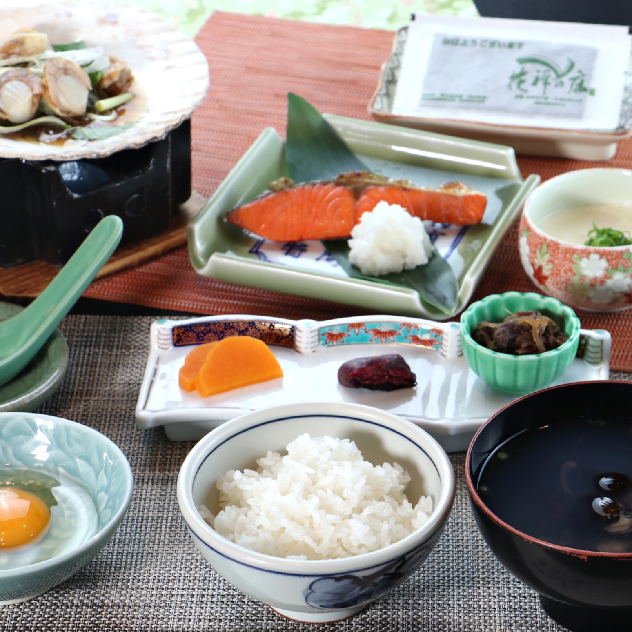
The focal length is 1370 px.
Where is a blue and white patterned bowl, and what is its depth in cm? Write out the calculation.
Position in the image: (317, 576)
Edge pixels: (182, 510), (451, 504)
Apparent span = sqrt((451 - 182)**2 + (510 - 504)**2) = 269 px
Actual span ~ 10.4 cm
Distance from the camera = focal length * actual span / apparent span = 1370 * 10.4 / 269 = 53.0 cm
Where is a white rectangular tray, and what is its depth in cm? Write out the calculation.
Position in the image: (320, 362)
Edge pixels: (145, 376), (606, 372)
Apparent span = sqrt((606 - 145)**2 + (376 - 372)**2) = 461 px
Actual span ~ 21.5 cm
Distance from the camera = focal length * actual span / apparent span = 1370 * 21.5 / 461 = 63.9 cm
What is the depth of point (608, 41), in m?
0.856
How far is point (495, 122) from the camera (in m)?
0.819
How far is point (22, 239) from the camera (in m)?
0.706
